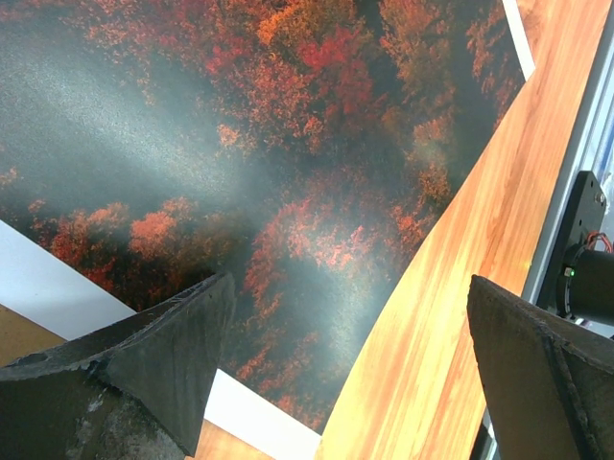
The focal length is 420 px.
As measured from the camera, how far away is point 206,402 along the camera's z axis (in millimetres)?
128

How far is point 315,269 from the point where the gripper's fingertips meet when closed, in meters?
0.036

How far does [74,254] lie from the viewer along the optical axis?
12.5cm

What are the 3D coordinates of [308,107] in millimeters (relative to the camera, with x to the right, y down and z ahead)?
(1, -49, 166)

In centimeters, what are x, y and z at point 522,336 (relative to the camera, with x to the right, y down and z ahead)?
(5.3, 2.6, 9.7)

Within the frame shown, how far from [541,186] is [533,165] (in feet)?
0.081

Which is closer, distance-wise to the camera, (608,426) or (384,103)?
(608,426)

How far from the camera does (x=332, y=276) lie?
18.9cm

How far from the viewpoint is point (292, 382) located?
184 mm

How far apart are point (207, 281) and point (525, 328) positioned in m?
0.094

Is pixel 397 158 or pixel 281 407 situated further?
pixel 397 158

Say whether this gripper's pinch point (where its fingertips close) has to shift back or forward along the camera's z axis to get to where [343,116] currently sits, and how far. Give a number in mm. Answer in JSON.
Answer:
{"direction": "forward", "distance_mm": 30}

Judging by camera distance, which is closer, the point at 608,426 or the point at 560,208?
the point at 608,426

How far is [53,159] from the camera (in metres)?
0.118

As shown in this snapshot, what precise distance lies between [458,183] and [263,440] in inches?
6.84

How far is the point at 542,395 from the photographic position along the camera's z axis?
86 mm

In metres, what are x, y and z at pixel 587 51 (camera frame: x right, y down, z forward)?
(0.244, -0.157, 0.336)

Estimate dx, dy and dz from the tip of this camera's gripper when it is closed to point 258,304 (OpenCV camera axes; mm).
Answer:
(-33, 11, 18)

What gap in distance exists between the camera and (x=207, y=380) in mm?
129

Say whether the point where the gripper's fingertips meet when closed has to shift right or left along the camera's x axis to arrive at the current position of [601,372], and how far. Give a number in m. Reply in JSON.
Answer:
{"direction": "right", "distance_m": 0.036}

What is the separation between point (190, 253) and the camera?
146mm

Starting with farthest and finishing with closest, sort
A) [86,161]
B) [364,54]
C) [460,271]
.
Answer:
[460,271] → [364,54] → [86,161]

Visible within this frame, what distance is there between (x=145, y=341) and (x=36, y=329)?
2.06 inches

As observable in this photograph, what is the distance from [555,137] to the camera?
0.319 meters

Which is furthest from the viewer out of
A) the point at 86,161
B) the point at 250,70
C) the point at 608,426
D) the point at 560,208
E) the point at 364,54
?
the point at 560,208

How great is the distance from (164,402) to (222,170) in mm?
78

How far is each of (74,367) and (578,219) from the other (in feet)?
1.284
